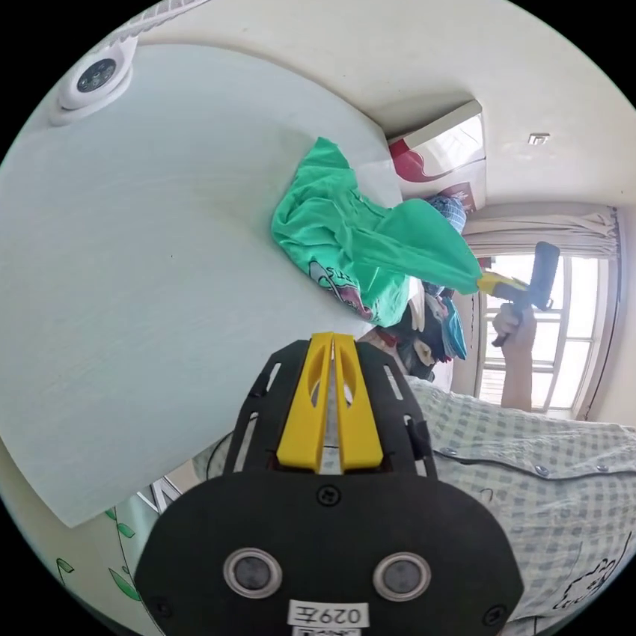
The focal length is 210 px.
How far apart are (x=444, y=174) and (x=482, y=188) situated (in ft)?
2.094

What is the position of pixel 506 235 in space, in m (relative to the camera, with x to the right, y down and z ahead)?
(1.856, -0.884, 1.505)

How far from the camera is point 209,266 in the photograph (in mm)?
211

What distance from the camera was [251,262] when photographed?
249mm

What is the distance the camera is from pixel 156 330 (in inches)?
6.75

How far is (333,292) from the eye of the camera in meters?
0.351

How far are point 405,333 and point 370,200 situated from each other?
700 millimetres

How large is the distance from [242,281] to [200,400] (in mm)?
142

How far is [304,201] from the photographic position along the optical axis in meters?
0.292

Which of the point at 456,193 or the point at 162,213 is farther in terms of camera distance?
the point at 456,193

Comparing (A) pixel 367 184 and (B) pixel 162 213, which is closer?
(B) pixel 162 213

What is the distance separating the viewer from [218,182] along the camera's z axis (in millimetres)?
208

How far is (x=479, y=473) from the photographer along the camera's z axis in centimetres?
13.7

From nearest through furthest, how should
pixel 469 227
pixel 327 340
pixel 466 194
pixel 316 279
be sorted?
1. pixel 327 340
2. pixel 316 279
3. pixel 466 194
4. pixel 469 227

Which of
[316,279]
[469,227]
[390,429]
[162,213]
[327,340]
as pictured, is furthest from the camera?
[469,227]

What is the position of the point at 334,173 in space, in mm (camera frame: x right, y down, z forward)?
(25, -270, 346)

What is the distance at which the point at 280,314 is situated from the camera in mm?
282

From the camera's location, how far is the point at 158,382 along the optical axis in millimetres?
169

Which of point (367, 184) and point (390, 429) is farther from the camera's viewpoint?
point (367, 184)

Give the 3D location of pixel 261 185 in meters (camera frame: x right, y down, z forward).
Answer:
(-0.079, -0.179, 0.252)

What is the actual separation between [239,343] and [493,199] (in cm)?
216.4

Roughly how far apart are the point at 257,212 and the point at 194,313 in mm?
149

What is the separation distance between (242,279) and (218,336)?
0.235 ft
